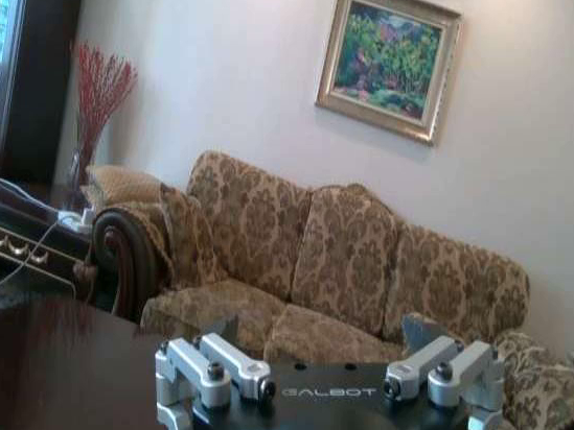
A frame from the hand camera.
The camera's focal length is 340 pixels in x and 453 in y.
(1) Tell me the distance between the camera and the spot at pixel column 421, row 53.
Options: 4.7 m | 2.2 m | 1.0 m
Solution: 2.2 m
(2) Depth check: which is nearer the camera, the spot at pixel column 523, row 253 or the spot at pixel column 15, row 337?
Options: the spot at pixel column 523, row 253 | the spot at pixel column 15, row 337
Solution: the spot at pixel column 15, row 337
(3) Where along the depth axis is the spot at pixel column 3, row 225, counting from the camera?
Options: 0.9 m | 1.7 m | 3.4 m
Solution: 1.7 m
